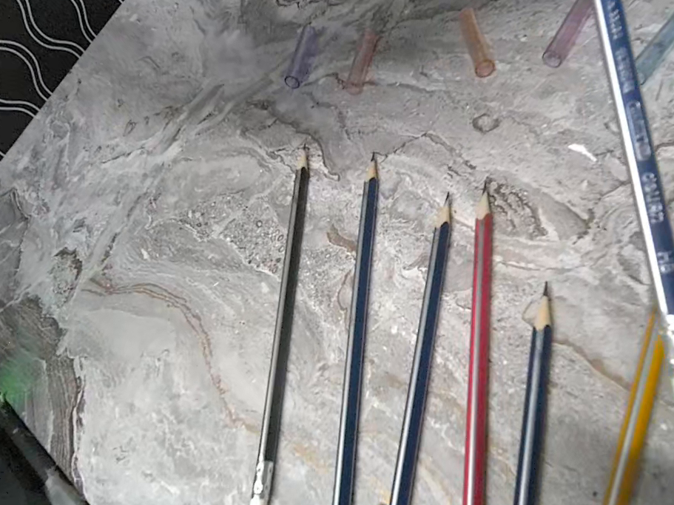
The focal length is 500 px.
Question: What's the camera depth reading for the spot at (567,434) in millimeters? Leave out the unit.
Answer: 169

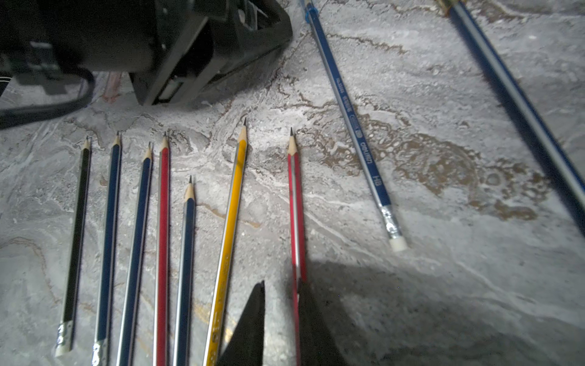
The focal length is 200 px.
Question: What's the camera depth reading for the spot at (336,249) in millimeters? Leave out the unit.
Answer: 109

